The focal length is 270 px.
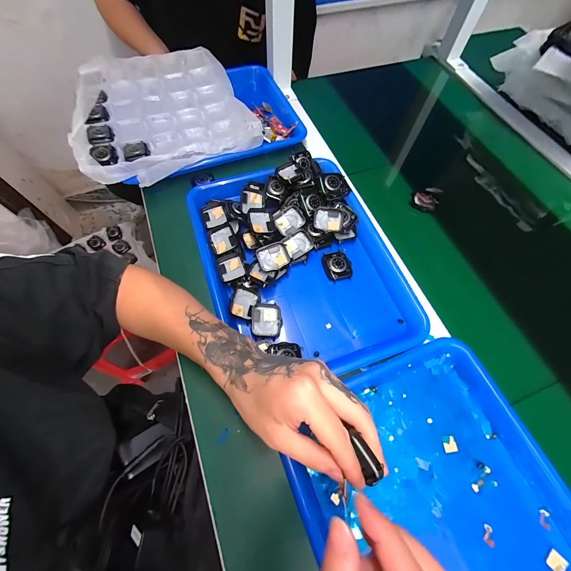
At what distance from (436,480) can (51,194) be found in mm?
1489

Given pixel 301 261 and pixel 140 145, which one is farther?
pixel 140 145

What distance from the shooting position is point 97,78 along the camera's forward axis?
50.2 cm

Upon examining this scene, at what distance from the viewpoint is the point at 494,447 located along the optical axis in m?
0.296

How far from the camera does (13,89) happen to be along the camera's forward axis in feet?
3.009

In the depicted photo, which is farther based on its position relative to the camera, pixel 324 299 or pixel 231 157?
pixel 231 157

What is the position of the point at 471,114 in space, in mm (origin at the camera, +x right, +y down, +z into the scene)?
(447, -411, 642)

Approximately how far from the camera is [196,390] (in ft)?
1.054

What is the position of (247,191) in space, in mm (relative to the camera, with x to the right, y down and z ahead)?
(-57, -140, 400)

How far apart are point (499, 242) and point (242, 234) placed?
1127 mm

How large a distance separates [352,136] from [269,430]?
2.334ft

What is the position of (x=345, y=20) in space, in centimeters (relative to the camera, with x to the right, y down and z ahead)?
(22.6, -100.3, 100.8)

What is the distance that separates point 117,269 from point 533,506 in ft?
1.703

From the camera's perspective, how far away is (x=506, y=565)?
0.839 feet

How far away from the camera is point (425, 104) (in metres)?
0.726

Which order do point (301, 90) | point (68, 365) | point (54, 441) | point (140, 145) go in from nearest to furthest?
point (54, 441) → point (68, 365) → point (140, 145) → point (301, 90)

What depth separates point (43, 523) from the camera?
0.813 feet

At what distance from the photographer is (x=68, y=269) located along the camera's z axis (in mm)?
287

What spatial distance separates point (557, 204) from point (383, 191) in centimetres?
39.9

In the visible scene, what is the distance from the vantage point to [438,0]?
1.003m

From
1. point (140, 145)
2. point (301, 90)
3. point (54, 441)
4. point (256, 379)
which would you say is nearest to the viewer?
point (256, 379)

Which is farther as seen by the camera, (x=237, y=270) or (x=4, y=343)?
(x=237, y=270)

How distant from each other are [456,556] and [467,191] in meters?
1.278
